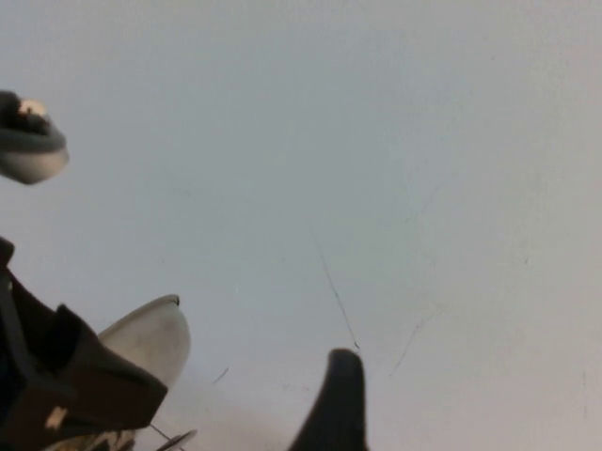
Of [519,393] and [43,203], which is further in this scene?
[43,203]

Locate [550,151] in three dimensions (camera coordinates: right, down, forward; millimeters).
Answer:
(170, -58, 389)

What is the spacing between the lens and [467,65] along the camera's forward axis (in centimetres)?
40.2

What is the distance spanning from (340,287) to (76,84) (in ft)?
1.032

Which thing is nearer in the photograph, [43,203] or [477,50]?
[477,50]

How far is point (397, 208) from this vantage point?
0.441 m

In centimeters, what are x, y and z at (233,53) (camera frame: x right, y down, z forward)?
(-5.4, -15.1, 46.9)

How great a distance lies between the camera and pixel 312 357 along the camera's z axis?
0.494 metres

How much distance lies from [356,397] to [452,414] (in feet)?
1.259

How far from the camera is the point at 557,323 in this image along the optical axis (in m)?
0.402

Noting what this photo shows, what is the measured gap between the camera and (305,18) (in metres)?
0.441

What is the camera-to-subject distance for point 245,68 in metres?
0.469

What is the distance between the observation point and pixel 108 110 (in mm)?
535

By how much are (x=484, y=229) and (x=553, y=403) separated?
0.133m

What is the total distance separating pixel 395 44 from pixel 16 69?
38.2cm

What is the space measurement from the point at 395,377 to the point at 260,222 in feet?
0.563

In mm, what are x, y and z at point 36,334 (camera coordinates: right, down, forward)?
(-98, 36, 214)

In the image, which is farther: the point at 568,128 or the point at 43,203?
the point at 43,203

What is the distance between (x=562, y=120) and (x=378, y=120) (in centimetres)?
12.7

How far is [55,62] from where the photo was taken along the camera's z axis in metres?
0.547

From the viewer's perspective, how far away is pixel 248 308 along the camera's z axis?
0.515 meters
